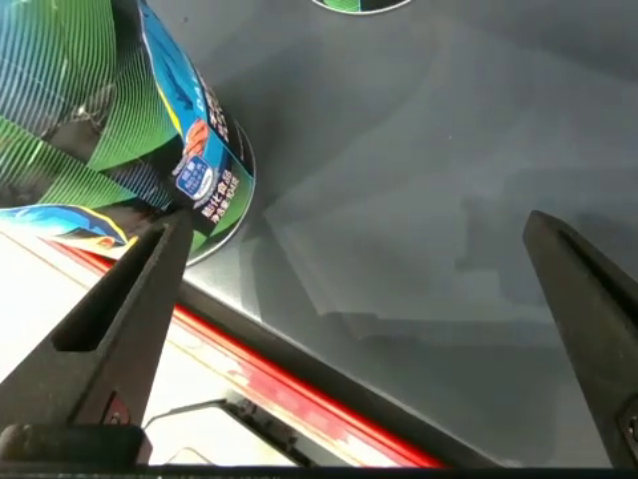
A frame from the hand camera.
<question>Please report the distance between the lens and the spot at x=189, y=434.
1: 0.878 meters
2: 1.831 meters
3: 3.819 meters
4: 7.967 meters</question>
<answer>1</answer>
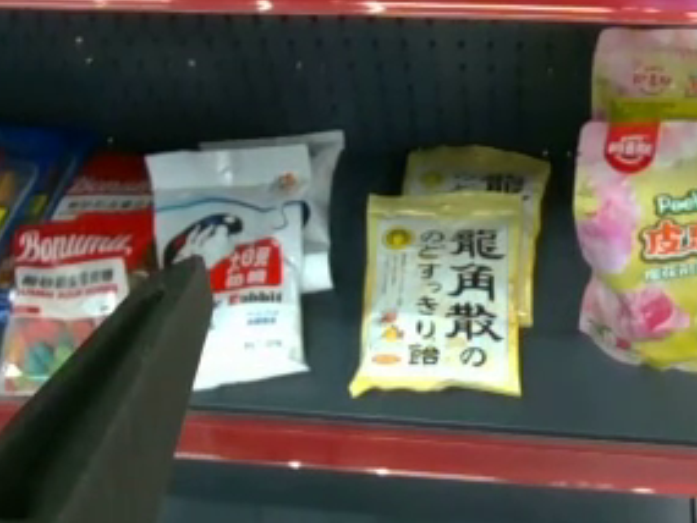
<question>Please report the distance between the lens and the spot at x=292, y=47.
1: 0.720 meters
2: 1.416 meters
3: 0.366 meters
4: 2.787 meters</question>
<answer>1</answer>
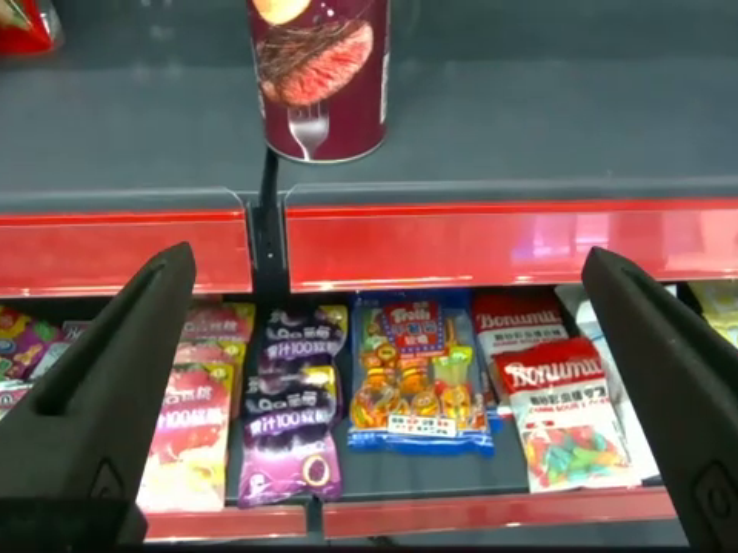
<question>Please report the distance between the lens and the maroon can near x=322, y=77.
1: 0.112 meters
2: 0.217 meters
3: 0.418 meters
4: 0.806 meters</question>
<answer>2</answer>
